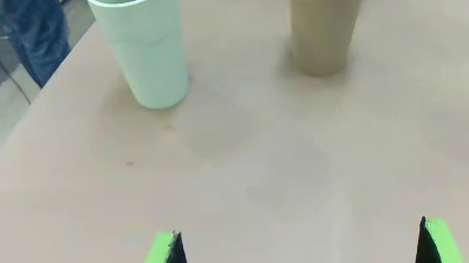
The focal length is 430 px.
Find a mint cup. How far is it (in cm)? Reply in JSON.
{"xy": [142, 30], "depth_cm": 38.1}
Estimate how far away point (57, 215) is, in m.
0.404
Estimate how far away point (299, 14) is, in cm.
44.4
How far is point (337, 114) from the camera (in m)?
0.473
